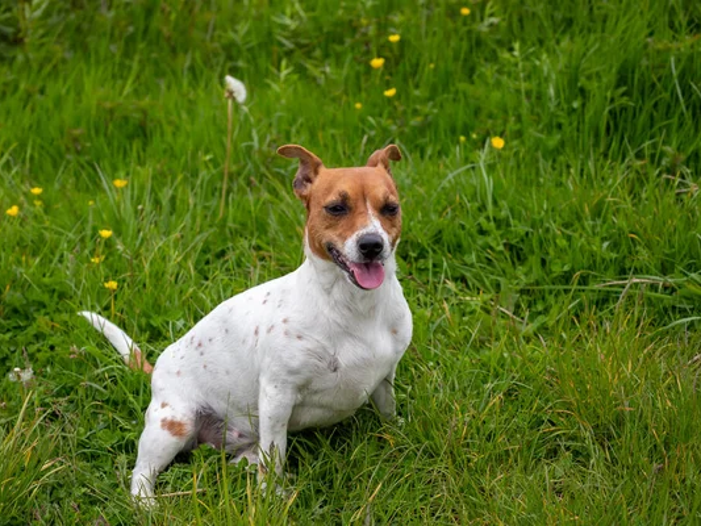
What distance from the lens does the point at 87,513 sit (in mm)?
3619

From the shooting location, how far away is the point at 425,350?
13.9 feet

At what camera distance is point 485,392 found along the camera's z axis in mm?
3920

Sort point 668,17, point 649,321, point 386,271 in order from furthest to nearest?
point 668,17, point 649,321, point 386,271

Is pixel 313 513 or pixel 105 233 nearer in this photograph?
pixel 313 513

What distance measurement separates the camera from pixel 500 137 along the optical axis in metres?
5.44

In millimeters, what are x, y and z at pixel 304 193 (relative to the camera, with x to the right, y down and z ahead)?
(-191, -286, 3764)

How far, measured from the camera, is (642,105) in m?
5.31

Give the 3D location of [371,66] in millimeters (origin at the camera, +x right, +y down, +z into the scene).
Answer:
(139, -1296, 5983)

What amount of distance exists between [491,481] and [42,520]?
1.74 meters

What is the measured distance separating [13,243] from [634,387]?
3.29m

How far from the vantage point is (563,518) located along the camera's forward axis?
3.11m

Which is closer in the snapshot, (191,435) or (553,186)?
(191,435)

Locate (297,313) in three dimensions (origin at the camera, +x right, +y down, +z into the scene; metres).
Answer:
(-0.21, 0.20, 3.59)

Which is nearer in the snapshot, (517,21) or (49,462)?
(49,462)

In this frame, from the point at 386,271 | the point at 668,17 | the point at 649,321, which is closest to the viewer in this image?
the point at 386,271

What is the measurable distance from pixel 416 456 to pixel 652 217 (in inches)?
73.3

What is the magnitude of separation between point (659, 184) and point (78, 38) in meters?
4.18

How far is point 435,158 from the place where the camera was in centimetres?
542

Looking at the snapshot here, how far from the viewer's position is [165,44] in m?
6.52

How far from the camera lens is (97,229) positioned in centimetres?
510

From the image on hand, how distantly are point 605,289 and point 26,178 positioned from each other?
3538 millimetres

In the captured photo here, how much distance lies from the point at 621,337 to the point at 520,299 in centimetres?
67
